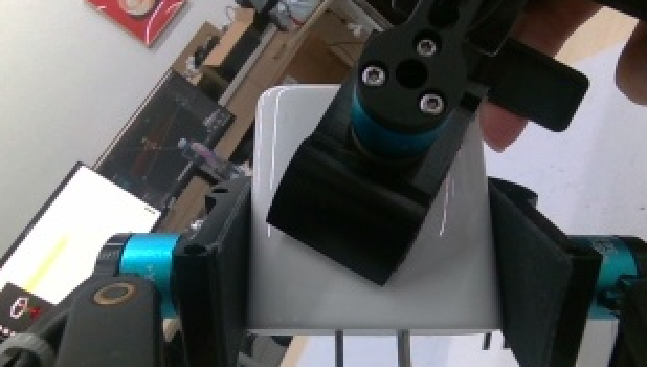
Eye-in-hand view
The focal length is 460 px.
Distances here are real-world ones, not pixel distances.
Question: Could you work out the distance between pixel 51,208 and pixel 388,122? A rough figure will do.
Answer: Roughly 182 cm

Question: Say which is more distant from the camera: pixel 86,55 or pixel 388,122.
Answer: Pixel 86,55

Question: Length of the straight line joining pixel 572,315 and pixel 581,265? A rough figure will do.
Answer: Roughly 1 cm

